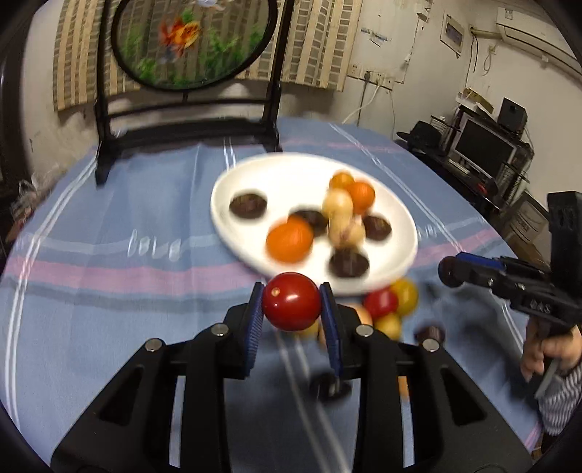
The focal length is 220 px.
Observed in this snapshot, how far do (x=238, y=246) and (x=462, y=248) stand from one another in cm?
33.8

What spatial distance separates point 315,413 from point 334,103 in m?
1.244

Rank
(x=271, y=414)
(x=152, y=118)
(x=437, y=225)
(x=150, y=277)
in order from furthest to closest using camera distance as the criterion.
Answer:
(x=152, y=118), (x=437, y=225), (x=150, y=277), (x=271, y=414)

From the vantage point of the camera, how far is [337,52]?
0.760 meters

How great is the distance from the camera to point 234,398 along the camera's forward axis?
0.121 meters

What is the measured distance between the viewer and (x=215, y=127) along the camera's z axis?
1.255ft

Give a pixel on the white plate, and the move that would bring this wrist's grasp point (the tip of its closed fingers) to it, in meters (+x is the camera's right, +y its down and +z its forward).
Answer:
(233, 189), offset (-0.073, -0.087, 0.146)

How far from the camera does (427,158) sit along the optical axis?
1.058 metres

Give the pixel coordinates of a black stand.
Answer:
(189,44)

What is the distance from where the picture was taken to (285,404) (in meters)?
0.125

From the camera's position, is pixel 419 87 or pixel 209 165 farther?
pixel 419 87

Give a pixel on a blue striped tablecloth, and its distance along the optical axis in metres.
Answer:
[109,255], 0.181 metres

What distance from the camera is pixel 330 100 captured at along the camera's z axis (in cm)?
102.4

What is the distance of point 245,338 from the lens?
3.05 inches

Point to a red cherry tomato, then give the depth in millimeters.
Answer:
(291, 306), 101 millimeters

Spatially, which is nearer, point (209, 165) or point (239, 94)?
point (209, 165)

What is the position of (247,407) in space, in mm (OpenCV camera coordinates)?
(-30, 124, 118)

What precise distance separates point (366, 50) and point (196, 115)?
0.953m

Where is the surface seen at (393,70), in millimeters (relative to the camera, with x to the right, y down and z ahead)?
(599, -937, 960)

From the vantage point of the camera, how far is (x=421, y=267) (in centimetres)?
24.8

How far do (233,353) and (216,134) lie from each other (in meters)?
0.414
